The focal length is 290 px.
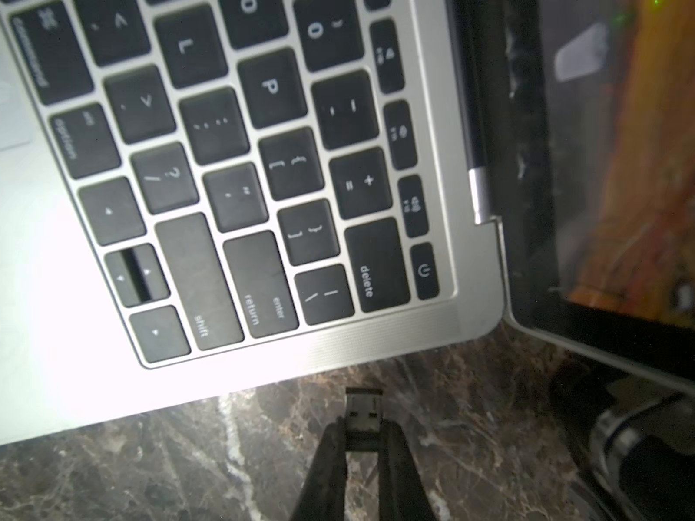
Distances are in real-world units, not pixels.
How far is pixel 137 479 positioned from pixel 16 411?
4.8 centimetres

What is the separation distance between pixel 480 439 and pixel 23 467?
184mm

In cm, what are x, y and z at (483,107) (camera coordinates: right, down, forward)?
(3.9, -4.0, 8.2)

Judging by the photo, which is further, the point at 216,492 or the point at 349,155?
the point at 216,492

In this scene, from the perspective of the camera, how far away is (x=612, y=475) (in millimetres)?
71

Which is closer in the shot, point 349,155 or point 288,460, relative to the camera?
point 349,155

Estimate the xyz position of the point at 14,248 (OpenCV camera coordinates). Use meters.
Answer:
(-0.102, -0.003, 0.094)

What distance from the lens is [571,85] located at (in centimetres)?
6.3

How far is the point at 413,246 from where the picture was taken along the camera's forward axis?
0.294 ft

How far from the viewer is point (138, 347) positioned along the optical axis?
9.9 centimetres

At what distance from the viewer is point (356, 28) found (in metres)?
0.079

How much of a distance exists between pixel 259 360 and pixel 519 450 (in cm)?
10.6

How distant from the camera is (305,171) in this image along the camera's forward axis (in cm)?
8.6

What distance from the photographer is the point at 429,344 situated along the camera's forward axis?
0.310 feet

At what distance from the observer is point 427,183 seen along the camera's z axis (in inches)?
3.41

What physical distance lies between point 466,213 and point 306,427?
9.4cm

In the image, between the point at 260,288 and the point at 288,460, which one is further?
the point at 288,460

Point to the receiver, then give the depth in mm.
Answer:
(363, 406), 103 mm
